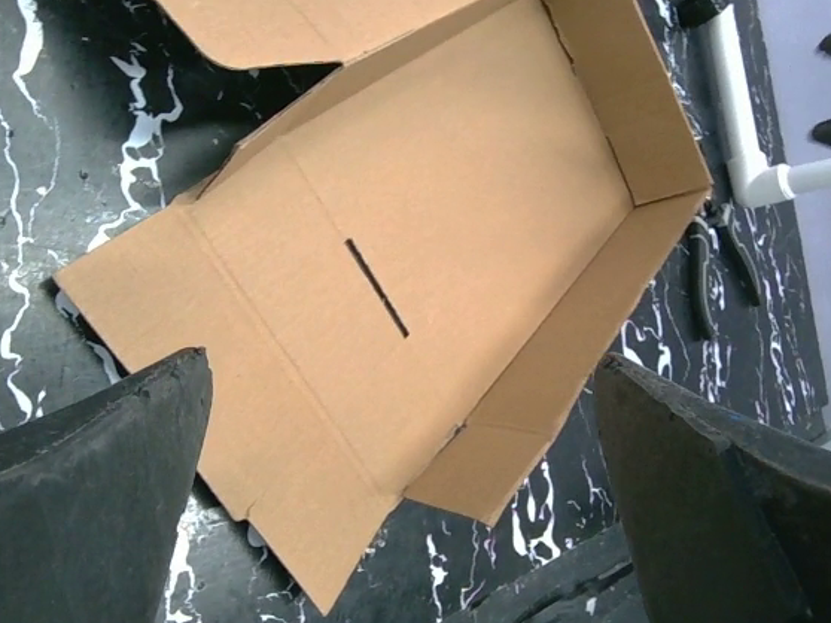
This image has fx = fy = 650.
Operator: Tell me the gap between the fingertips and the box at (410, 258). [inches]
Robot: around 7.9 in
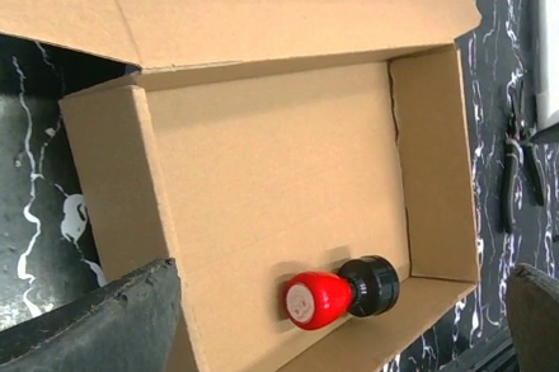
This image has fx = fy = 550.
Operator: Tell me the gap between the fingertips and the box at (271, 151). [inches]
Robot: around 7.6 in
